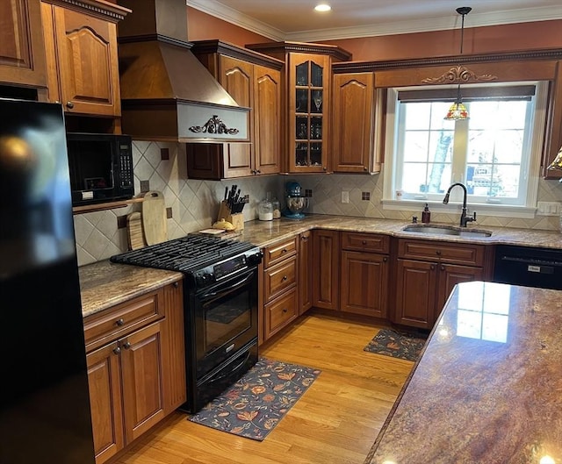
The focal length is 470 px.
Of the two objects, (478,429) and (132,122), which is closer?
(478,429)

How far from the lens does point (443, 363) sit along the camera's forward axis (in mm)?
1538

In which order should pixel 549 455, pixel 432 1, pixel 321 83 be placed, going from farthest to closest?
pixel 321 83, pixel 432 1, pixel 549 455

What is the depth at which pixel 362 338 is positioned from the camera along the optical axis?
391cm

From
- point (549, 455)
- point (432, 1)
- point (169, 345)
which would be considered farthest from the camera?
point (432, 1)

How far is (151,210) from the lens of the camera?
3168 mm

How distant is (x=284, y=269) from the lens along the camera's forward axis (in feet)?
12.4

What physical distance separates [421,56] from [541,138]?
1.21 metres

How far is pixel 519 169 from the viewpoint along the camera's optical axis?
4078 mm

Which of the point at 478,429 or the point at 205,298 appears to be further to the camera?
the point at 205,298

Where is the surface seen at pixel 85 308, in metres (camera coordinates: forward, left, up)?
(2.02, 0.83, -0.33)

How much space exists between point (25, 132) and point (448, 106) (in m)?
3.64

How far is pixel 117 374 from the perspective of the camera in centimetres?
224

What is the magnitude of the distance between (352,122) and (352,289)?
4.84 feet

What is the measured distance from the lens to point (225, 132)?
2941 millimetres

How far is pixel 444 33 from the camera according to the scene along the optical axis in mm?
4039

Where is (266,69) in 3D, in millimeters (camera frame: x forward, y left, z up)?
(3879, 119, 1329)

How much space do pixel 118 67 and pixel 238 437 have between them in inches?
82.8

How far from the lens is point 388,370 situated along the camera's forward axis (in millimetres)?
3342

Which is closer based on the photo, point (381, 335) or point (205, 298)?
point (205, 298)

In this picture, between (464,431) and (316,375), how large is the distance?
7.08 feet

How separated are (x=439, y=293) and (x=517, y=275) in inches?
23.1

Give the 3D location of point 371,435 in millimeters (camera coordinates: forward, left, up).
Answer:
(2611, -496, -1122)
